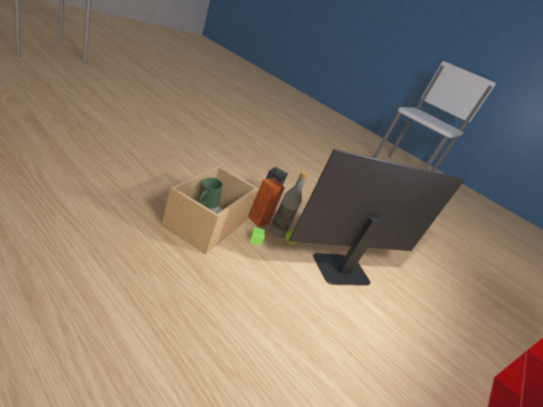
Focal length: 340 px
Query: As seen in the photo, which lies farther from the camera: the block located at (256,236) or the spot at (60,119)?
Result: The spot at (60,119), I'd say.
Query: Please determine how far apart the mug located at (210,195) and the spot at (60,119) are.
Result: Looks like 91 centimeters.
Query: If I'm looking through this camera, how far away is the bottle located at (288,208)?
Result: The depth is 135 centimeters.
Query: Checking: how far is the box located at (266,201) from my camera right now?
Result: 138 centimeters.
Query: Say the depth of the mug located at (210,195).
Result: 127 centimeters from the camera.
